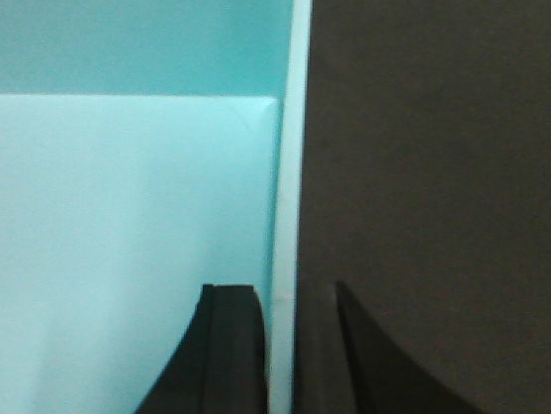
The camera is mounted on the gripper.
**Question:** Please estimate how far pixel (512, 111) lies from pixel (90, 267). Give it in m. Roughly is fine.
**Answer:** ~0.45 m

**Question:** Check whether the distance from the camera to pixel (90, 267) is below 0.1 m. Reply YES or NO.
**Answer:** NO

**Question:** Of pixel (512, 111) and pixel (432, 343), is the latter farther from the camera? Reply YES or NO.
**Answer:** NO

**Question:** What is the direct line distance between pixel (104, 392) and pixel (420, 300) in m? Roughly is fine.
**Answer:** About 0.27 m apart.

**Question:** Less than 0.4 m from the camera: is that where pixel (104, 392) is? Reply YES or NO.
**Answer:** YES

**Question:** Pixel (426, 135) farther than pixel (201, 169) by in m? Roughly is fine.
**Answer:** Just about 0.27 m.

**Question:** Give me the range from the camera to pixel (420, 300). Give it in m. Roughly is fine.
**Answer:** 0.41 m.

